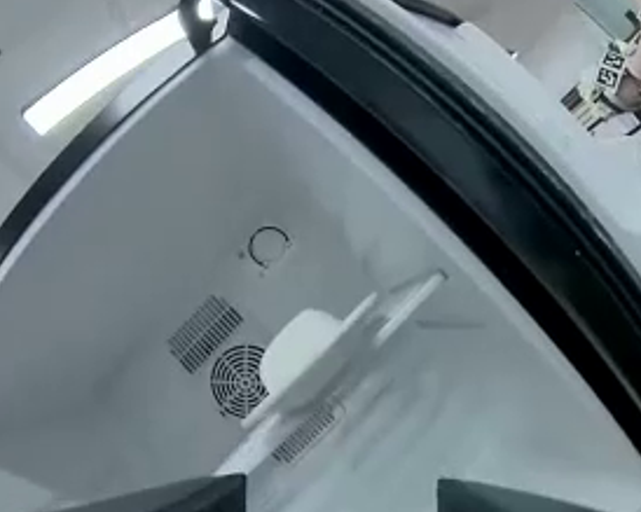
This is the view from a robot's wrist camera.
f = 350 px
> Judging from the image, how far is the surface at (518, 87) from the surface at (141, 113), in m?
0.415
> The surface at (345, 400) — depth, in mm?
373
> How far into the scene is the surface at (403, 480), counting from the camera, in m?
0.347
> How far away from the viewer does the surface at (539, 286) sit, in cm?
16.5
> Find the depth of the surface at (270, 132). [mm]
267
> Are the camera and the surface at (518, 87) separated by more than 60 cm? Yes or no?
No
